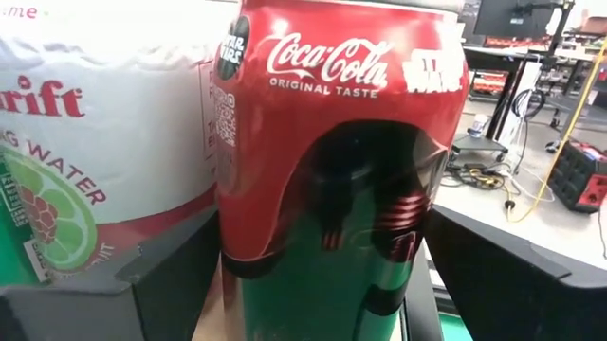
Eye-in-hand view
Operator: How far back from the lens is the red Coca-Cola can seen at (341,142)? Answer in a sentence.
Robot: The range from the camera to the red Coca-Cola can seen at (341,142) is 7 cm.
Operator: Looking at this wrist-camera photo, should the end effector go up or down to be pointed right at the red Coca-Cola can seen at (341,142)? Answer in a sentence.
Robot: Seen from the hand camera, aiming at the red Coca-Cola can seen at (341,142) calls for a shift up.
